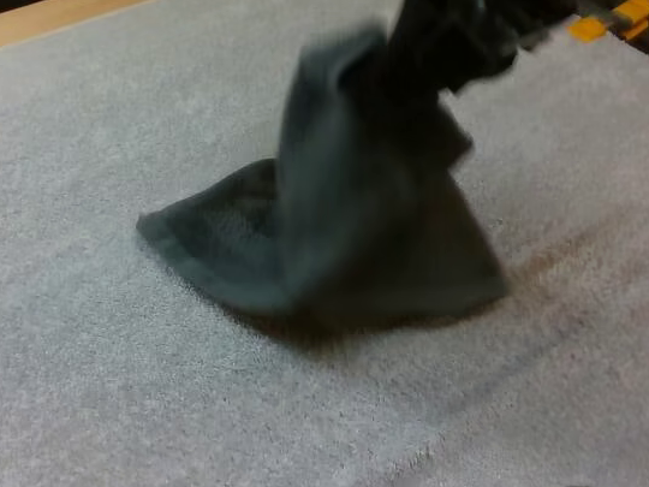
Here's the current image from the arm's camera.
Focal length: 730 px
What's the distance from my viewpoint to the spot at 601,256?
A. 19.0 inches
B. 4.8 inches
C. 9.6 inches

A

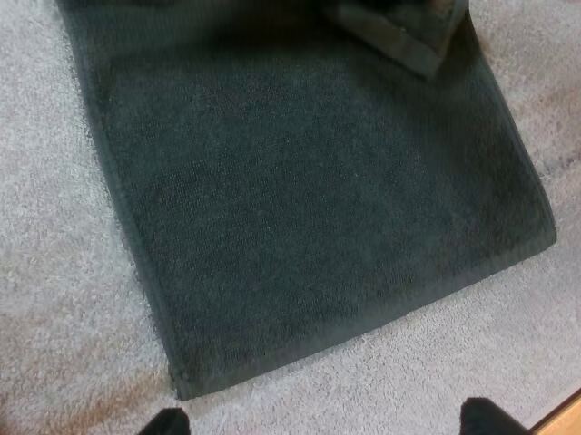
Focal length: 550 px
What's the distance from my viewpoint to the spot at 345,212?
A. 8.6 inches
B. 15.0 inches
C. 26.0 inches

B

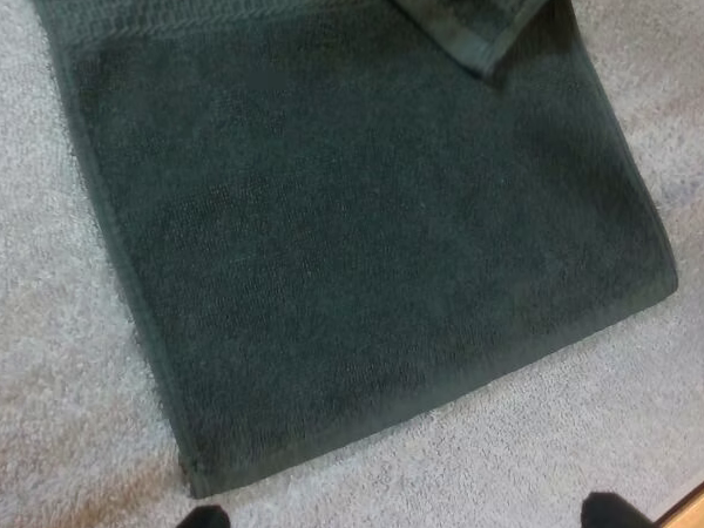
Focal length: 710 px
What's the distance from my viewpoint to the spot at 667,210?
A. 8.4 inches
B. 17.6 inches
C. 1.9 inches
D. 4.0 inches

B

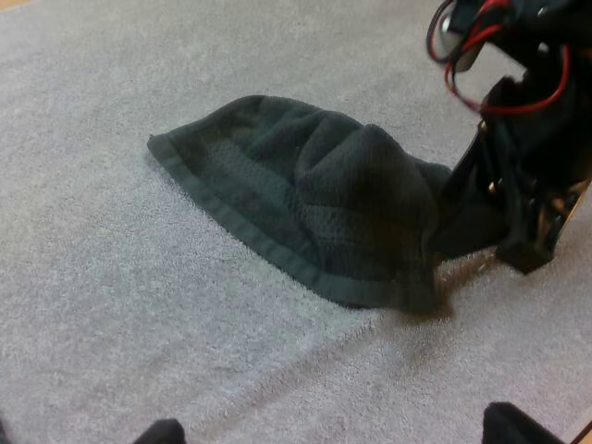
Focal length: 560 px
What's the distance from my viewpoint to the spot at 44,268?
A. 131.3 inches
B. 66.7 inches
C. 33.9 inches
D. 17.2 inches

D

